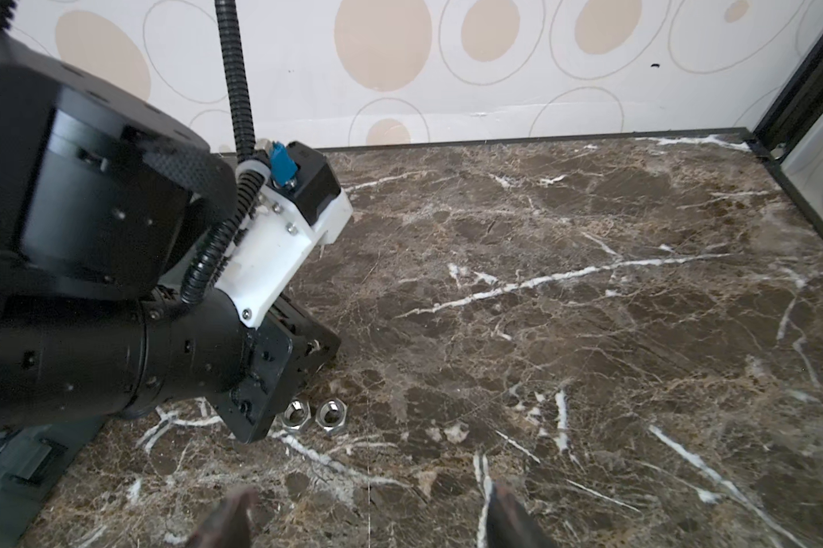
Input: Which side of the fingers is the silver nut at (331,412) on, and how far over?
Output: 27 mm left
Input: Question for the scene: gripper goes 350 mm ahead in its facing direction — is the silver nut at (331,412) still beyond it? Yes or no?
Output: No
